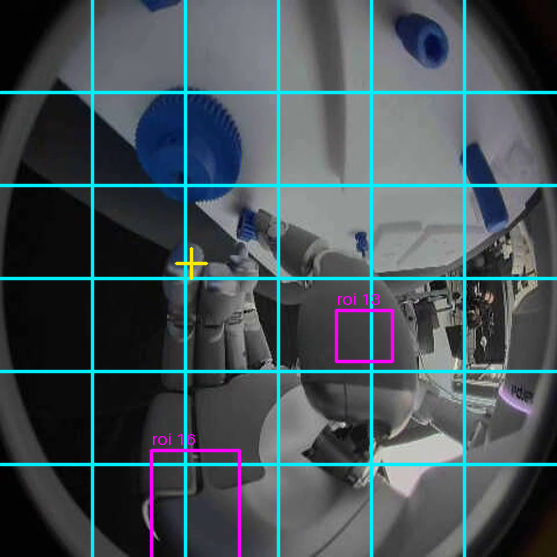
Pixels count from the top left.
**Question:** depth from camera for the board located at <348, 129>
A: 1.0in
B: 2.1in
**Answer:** B

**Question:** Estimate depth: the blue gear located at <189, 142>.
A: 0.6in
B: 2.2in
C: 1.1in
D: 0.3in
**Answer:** B

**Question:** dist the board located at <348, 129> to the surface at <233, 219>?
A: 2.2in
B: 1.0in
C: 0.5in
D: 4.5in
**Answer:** D

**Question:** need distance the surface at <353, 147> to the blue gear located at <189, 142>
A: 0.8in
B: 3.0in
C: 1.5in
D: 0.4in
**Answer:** B

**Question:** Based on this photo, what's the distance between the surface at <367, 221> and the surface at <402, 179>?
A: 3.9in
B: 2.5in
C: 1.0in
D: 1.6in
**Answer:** B

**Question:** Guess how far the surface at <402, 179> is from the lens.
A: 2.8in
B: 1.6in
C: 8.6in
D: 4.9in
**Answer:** A

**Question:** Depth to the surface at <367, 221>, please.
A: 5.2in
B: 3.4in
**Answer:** A

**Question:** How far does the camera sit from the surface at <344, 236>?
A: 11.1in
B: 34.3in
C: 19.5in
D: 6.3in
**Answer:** D

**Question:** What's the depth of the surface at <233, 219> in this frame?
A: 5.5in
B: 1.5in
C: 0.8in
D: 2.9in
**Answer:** A

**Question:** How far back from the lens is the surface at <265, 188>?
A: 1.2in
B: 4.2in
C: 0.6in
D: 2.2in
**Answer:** B

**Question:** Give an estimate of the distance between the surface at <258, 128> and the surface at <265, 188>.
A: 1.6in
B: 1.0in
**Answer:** A

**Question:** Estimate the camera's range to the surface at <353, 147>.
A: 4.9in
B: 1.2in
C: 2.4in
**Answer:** C

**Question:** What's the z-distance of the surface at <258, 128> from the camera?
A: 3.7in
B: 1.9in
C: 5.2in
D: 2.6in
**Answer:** D

